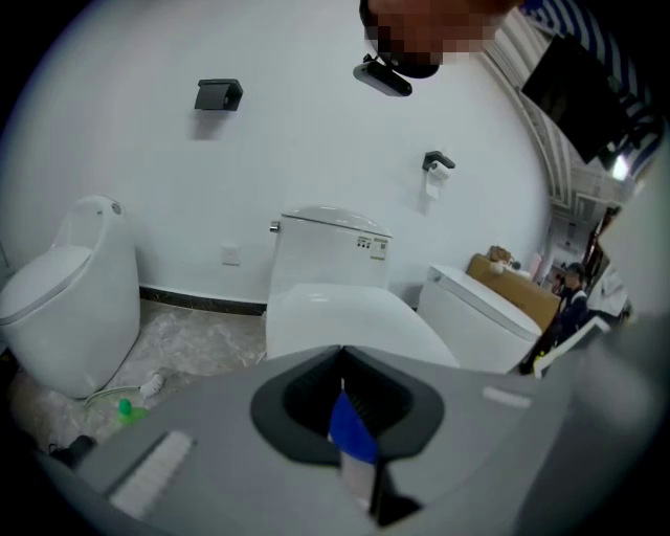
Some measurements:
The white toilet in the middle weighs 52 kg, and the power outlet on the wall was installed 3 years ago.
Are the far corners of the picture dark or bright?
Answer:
Dark
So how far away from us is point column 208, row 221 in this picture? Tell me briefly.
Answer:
Roughly 0.587 meters from the viewpoint.
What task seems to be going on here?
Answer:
Possibly cleaning a toilet
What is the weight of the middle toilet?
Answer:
52 kg
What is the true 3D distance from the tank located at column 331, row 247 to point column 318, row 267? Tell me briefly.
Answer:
Just about 0.072 meters.
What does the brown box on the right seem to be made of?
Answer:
Cardboard
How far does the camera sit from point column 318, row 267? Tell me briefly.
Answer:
Around 0.474 meters.
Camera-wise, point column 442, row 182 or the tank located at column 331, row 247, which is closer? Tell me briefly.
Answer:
The nearer one is the tank located at column 331, row 247.
